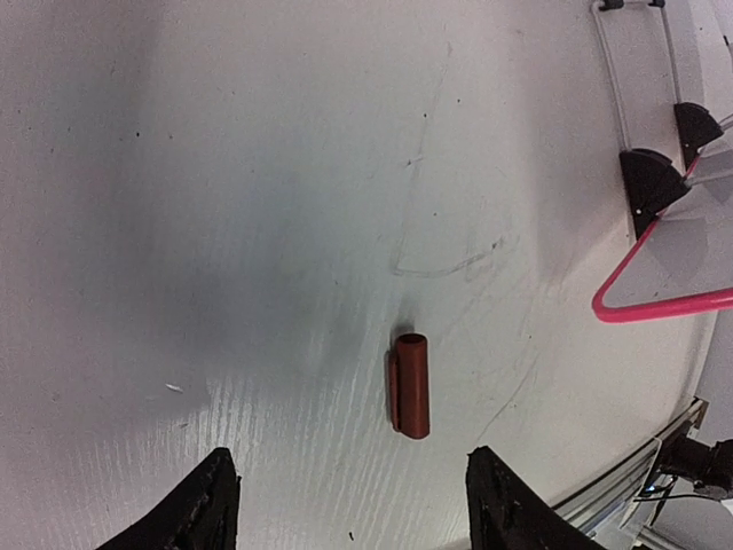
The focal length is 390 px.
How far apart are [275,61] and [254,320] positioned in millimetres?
79

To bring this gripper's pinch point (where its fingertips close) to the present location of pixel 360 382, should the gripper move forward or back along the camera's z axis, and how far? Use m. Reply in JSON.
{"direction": "forward", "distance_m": 0.043}

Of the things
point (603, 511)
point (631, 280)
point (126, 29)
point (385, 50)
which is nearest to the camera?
point (126, 29)

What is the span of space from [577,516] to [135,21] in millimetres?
443

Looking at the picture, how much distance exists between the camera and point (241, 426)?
0.387 feet

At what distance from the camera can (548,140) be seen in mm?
165

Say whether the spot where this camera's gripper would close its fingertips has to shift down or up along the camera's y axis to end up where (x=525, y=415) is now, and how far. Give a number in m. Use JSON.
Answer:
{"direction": "down", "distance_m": 0.031}

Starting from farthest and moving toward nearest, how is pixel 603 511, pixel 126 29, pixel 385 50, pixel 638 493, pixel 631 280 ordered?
pixel 638 493, pixel 603 511, pixel 631 280, pixel 385 50, pixel 126 29

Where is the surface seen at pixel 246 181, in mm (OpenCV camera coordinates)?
(-31, -25, 107)

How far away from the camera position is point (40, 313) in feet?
0.28

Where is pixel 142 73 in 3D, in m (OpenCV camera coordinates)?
(-0.059, -0.053, 0.087)

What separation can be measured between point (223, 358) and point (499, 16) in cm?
17.7

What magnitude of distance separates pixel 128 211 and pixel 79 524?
11.3cm

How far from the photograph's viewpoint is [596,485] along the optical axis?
0.29 metres

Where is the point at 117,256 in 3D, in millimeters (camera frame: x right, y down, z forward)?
(-65, -3, 93)

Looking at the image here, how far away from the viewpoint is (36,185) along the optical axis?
0.258ft

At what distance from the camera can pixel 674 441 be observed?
412 millimetres

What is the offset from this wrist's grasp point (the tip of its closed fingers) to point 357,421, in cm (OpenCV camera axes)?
(0.0, 0.6, 4.6)

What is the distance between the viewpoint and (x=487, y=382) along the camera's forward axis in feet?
0.56

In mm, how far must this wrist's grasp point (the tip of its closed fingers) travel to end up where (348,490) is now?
65

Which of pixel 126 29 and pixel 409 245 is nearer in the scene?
pixel 126 29

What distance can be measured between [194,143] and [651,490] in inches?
27.05

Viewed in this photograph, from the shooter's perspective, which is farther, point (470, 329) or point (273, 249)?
point (470, 329)

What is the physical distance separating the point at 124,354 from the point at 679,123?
43.2 cm

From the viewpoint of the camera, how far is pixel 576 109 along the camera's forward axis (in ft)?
0.57

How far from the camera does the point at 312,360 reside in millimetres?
126

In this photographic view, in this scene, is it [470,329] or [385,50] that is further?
[470,329]
